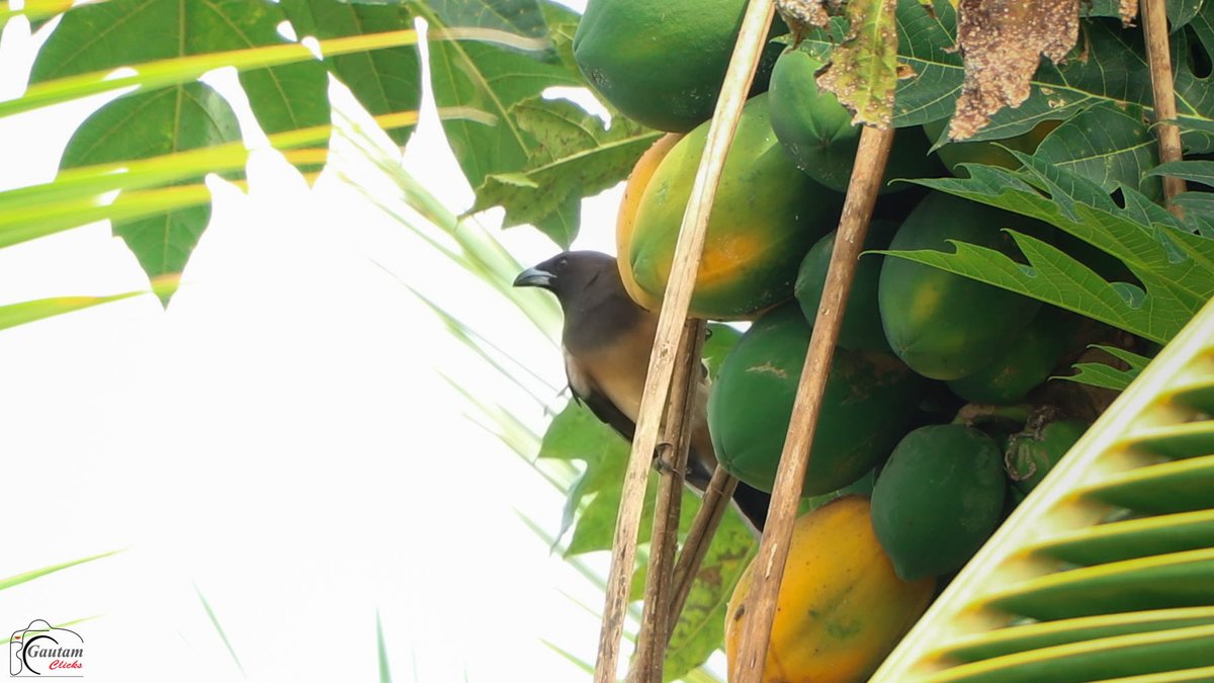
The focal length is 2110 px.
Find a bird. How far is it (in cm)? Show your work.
Position in the image: (620, 357)
Endpoints: (547, 260), (757, 530)
Apparent span = √((757 - 547)² + (530 - 260)²) = 342 px
True span ≈ 20.0 cm
Distance = focal length · true span / apparent span = 2110 · 20.0 / 342 = 123.4 cm
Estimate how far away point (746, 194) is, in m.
0.65
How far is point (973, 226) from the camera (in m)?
0.60
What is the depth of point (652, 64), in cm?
66.1
